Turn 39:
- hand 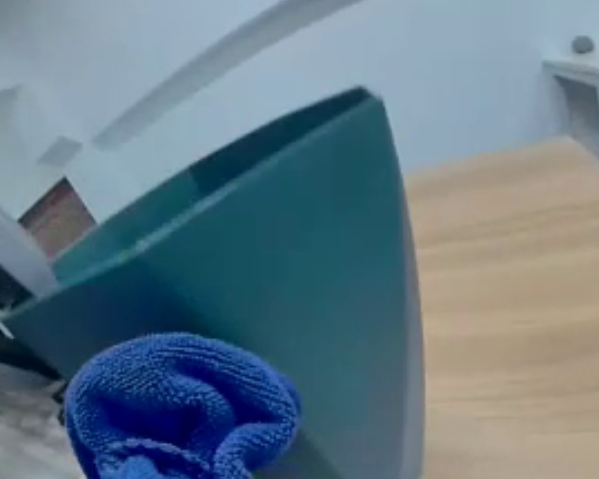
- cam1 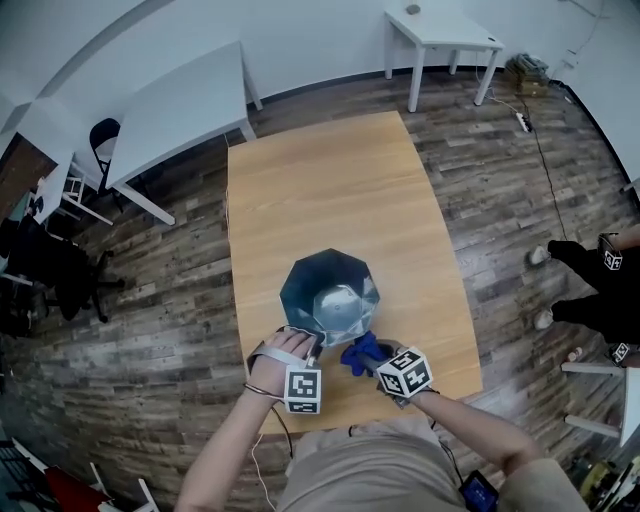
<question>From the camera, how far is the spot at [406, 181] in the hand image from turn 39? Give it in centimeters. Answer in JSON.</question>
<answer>{"answer_cm": 89}</answer>
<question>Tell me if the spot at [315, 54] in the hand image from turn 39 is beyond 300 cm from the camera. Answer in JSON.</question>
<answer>{"answer": false}</answer>
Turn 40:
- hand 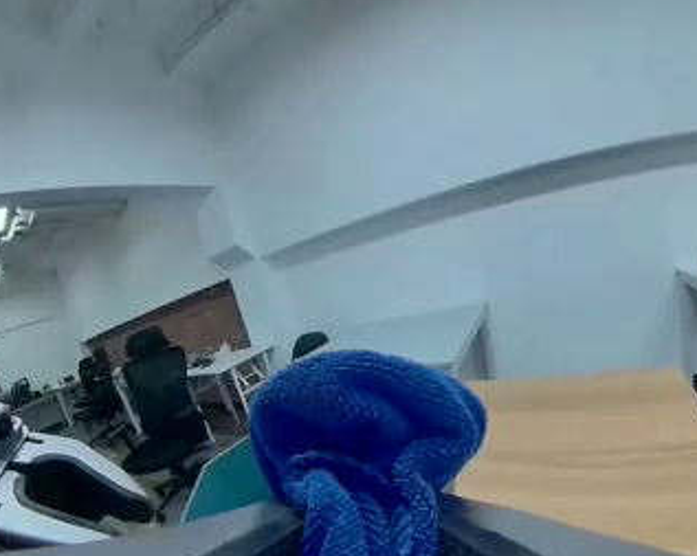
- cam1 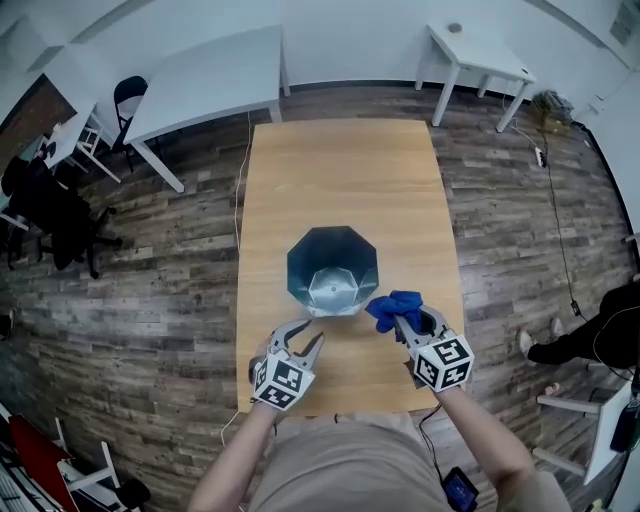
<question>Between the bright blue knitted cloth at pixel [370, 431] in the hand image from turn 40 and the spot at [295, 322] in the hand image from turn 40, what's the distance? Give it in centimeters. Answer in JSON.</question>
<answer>{"answer_cm": 285}</answer>
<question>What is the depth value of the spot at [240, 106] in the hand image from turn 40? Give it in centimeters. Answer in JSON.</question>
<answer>{"answer_cm": 263}</answer>
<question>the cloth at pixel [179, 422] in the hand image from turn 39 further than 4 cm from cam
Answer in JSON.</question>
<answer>{"answer": true}</answer>
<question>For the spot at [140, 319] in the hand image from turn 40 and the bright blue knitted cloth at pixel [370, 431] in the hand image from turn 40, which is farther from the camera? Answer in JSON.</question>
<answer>{"answer": "spot at [140, 319] in the hand image from turn 40"}</answer>
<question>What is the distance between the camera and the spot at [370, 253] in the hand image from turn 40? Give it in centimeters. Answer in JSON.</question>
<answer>{"answer_cm": 243}</answer>
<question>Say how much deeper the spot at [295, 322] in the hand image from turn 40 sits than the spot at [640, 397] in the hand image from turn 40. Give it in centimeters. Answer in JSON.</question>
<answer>{"answer_cm": 231}</answer>
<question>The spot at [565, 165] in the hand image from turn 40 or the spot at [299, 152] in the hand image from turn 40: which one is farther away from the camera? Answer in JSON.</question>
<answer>{"answer": "spot at [299, 152] in the hand image from turn 40"}</answer>
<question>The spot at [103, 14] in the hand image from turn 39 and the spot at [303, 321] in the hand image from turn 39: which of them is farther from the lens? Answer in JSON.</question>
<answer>{"answer": "spot at [103, 14] in the hand image from turn 39"}</answer>
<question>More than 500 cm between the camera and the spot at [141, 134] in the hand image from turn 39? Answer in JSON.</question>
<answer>{"answer": false}</answer>
